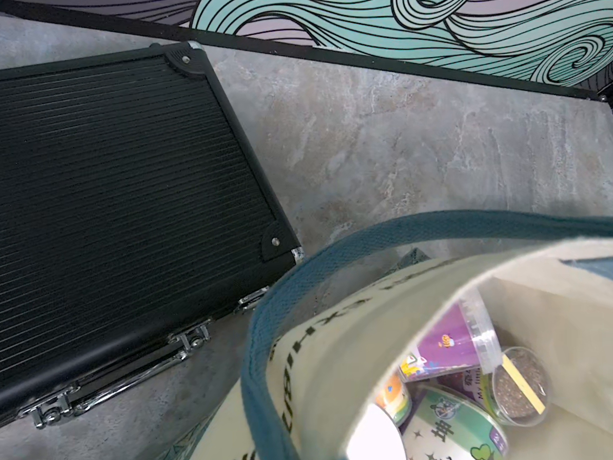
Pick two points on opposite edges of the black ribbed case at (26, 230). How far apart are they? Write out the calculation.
Real size ≈ 22.4 cm
Edge pixels: (3, 70), (55, 424)
Size in the image = √((55 - 3)² + (424 - 70)²) = 358 px
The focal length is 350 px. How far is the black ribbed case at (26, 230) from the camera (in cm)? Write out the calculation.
Depth = focal length · real size / size in the image = 350 · 22.4 / 358 = 21.9 cm
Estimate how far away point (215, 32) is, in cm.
41.0
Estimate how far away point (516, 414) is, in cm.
25.7
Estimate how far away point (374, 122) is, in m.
0.433
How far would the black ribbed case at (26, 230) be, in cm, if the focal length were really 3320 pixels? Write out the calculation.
Depth = focal length · real size / size in the image = 3320 · 22.4 / 358 = 207.7 cm
